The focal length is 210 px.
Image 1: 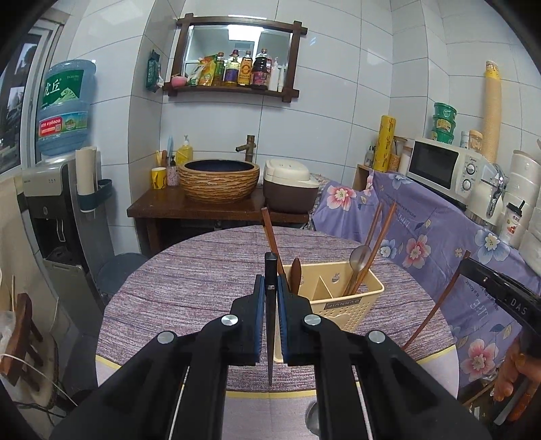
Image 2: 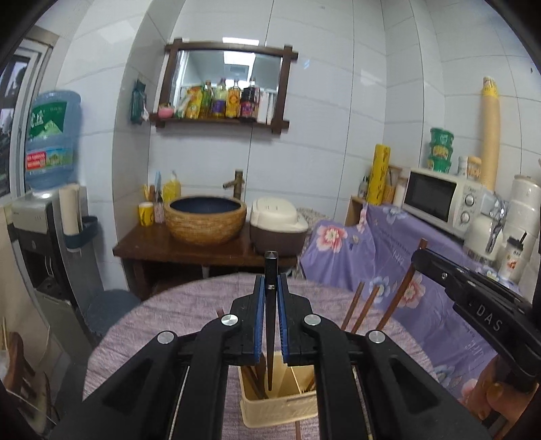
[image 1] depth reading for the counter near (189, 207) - 31.5 inches
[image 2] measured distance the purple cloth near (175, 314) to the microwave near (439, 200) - 43.0 inches
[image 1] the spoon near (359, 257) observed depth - 10.9 inches
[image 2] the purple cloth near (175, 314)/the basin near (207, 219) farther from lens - The basin
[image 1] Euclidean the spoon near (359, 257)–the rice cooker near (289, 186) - 21.1 inches
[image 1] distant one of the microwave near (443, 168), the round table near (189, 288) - The microwave
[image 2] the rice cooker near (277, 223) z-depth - 29.4 inches
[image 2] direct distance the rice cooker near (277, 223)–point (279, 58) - 39.3 inches
